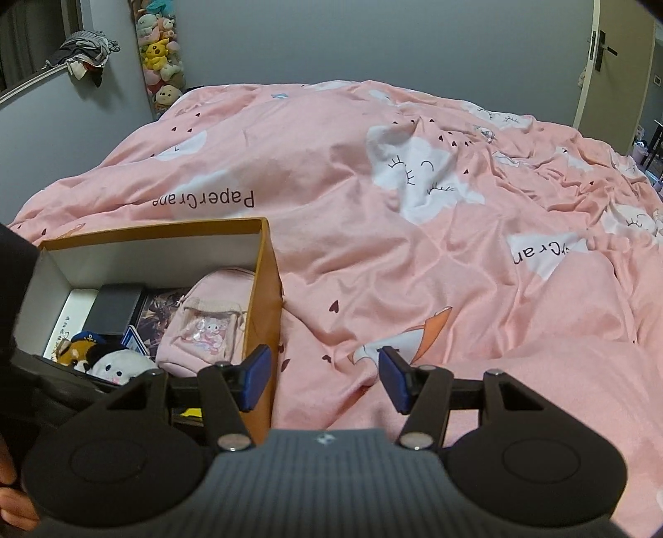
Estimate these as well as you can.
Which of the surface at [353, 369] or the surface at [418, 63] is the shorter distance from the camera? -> The surface at [353, 369].
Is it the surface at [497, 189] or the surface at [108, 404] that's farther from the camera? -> The surface at [497, 189].
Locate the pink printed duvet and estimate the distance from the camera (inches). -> [414, 269], 13.1 in
